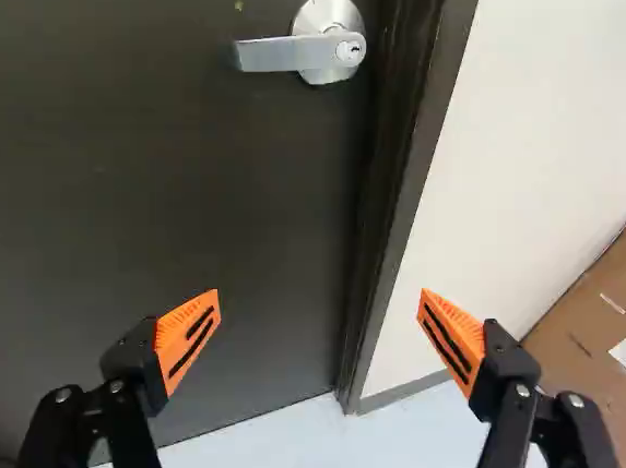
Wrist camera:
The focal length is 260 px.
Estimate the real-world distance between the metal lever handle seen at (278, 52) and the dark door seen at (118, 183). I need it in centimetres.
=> 24.4 centimetres
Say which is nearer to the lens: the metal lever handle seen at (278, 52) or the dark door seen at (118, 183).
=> The metal lever handle
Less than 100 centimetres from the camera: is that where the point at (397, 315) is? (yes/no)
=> Yes
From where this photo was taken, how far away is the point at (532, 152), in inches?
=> 15.7 inches
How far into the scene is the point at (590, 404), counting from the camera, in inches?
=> 3.7 inches
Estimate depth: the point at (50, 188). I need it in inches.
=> 11.7 inches
